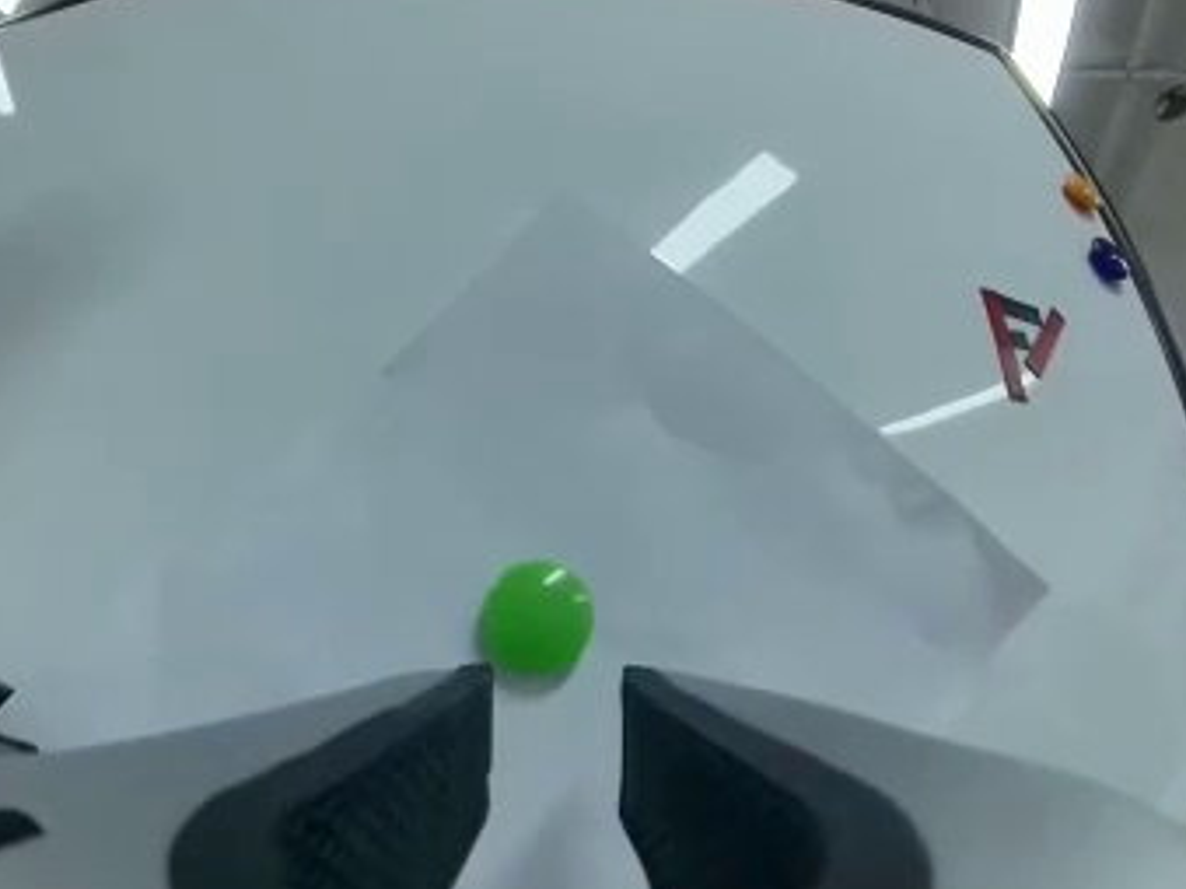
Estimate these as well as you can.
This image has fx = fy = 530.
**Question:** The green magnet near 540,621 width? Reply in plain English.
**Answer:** The green magnet near 540,621 measures 0.030 metres across.

